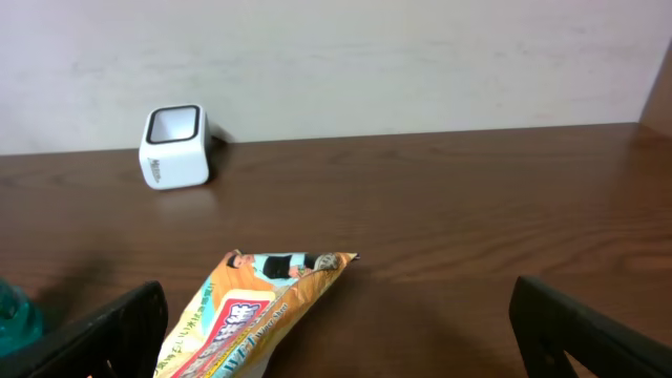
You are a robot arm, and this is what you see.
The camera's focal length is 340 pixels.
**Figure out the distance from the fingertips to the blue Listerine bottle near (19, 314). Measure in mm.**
Around 297 millimetres

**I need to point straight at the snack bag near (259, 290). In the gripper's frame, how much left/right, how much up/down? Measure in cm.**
Left: 5.5 centimetres, then down: 10.3 centimetres

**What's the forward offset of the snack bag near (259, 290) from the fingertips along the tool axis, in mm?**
Around 126 millimetres

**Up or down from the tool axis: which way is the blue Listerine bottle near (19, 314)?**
Down

